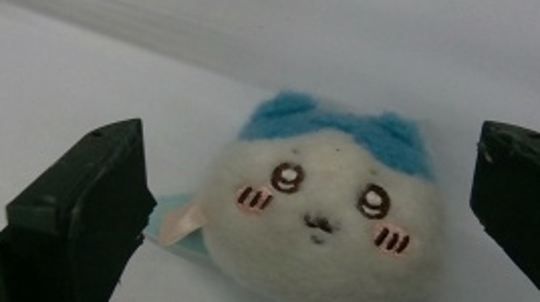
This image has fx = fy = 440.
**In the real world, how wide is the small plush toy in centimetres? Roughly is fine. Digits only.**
6

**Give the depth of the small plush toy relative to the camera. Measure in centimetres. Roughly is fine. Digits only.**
10

